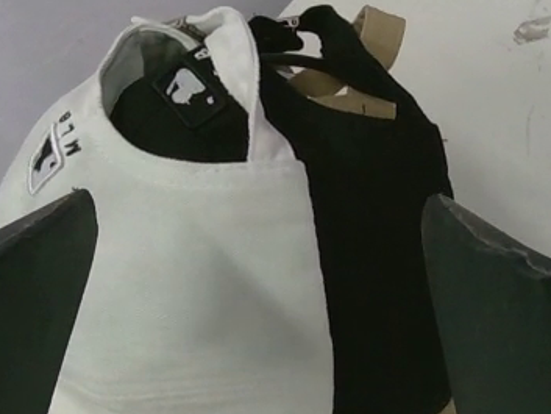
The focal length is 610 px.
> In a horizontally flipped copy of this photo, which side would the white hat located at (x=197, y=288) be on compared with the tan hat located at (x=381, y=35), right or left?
right
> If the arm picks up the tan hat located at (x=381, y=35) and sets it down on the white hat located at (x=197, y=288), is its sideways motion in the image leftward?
yes
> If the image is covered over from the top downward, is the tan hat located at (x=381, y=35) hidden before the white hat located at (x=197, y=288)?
yes
